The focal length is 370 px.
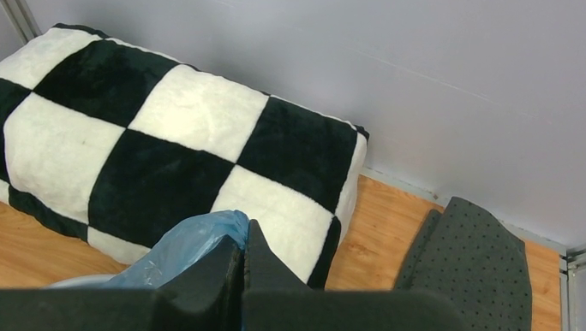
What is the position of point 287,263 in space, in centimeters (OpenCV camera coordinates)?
(-0.8, 12.1, 45.5)

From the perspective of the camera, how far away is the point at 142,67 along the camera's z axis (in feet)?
1.704

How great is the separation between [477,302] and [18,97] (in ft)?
2.424

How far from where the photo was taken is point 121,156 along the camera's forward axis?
1.469 ft

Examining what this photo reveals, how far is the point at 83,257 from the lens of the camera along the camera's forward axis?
0.551 meters

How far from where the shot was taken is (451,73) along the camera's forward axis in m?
0.533

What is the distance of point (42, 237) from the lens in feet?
1.817

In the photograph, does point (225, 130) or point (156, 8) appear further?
point (156, 8)

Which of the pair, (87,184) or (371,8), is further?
(371,8)

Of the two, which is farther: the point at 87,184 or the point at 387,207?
the point at 387,207

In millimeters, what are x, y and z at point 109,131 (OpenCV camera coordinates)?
(-237, -44, 456)

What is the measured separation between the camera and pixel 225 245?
108 millimetres

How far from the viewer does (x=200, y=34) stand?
0.625 meters

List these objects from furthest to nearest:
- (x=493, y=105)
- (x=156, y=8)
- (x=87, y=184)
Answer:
(x=156, y=8), (x=493, y=105), (x=87, y=184)

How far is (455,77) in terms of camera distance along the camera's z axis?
535mm

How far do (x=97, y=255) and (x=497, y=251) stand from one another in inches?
26.02

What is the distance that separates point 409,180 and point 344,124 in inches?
9.48

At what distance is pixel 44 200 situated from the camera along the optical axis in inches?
18.70

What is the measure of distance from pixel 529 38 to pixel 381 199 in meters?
0.345

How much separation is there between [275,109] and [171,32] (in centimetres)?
26.8

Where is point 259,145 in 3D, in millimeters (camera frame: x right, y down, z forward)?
(-45, -26, 484)

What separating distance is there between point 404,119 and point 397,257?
0.238 metres

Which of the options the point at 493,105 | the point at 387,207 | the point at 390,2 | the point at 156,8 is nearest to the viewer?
the point at 390,2
